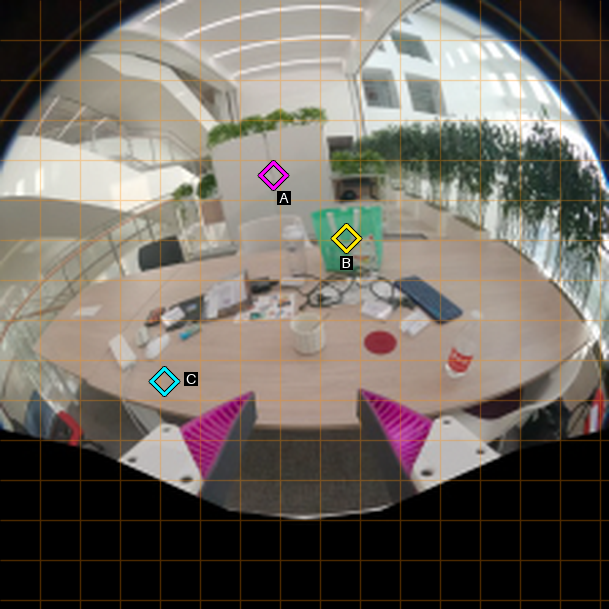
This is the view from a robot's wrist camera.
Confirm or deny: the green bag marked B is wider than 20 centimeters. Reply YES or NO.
YES

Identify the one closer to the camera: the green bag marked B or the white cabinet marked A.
the green bag

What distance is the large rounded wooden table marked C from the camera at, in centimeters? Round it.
approx. 57 centimeters

